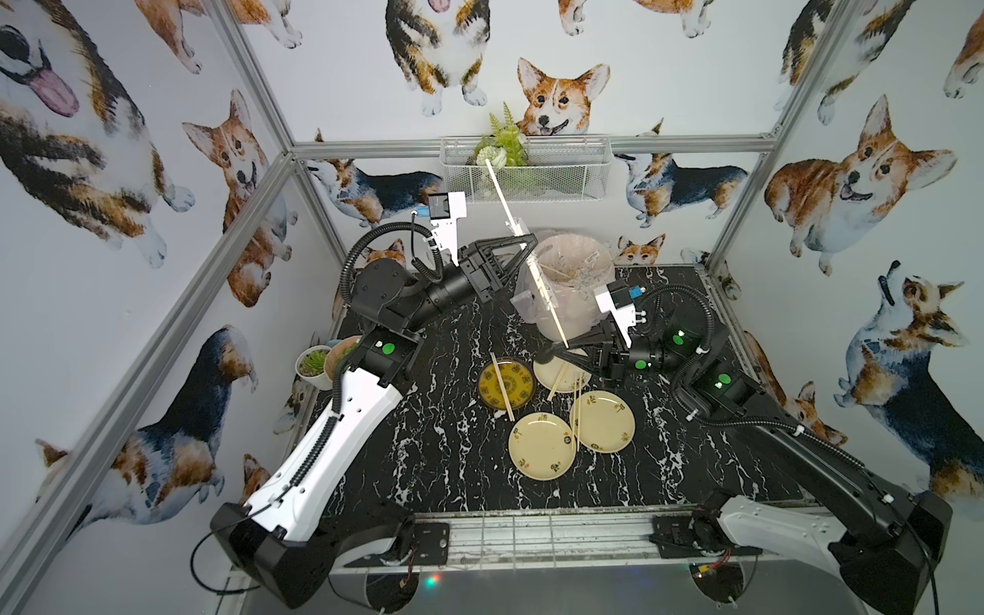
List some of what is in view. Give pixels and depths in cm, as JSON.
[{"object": "bare wooden chopsticks pair", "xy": [508, 405], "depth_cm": 92.0}, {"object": "white pot green plant", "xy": [310, 365], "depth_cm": 89.1}, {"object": "dark yellow patterned plate", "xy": [519, 381], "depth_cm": 98.3}, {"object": "artificial fern with flower", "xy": [505, 145], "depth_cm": 84.4}]
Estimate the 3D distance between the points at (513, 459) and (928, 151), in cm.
93.6
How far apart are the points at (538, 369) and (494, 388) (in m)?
0.12
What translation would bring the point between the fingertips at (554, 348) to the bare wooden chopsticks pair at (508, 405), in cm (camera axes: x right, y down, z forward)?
-7.7, 17.6, 33.7
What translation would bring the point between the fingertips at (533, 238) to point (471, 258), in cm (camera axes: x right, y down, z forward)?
-7.7, 3.2, -4.9
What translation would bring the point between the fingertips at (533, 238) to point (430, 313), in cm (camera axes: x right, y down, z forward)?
-13.4, 10.0, -1.4
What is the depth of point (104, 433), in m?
0.48
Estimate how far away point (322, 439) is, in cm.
42.0
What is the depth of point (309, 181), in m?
1.00
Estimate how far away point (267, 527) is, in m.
0.38
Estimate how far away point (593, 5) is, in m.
0.76
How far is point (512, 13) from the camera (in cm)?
76.3
